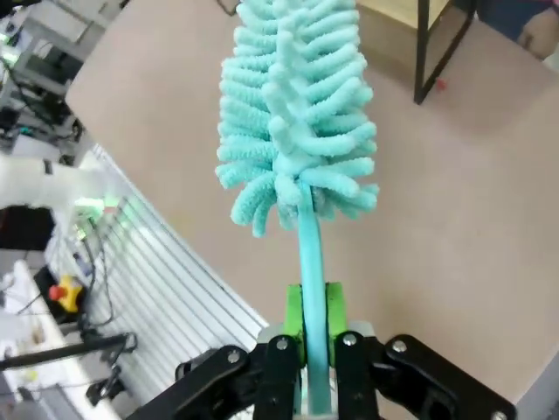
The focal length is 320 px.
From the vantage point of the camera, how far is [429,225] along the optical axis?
0.372 metres

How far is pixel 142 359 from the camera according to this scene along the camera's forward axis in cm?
67.1

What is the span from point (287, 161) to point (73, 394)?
885mm

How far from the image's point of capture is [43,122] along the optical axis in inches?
67.03

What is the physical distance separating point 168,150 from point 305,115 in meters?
0.461

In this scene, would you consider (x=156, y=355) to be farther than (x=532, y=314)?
Yes

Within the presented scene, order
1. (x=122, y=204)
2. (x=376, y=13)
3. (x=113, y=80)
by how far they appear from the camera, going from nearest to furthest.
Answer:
(x=376, y=13) < (x=113, y=80) < (x=122, y=204)

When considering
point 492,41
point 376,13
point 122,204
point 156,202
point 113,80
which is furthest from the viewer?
point 122,204

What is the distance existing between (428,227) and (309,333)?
313 mm

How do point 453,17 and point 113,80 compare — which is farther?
point 113,80

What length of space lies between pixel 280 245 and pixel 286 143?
323 mm

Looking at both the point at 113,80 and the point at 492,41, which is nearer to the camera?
the point at 492,41

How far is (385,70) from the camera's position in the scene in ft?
1.326

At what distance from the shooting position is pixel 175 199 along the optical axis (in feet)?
1.717

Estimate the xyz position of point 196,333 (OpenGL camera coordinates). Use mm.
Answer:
(-157, -239, -616)

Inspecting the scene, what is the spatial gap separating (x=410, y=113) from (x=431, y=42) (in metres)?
0.125

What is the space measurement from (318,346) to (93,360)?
2.781ft

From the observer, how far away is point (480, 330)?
1.087ft

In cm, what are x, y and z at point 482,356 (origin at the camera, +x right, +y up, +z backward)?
(27.6, -18.2, -32.6)

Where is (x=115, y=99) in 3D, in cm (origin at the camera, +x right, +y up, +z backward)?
(-35.2, 26.6, -62.0)

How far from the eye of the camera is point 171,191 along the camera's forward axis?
1.735 feet

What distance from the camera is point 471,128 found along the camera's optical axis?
356 mm

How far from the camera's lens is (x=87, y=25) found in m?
1.908
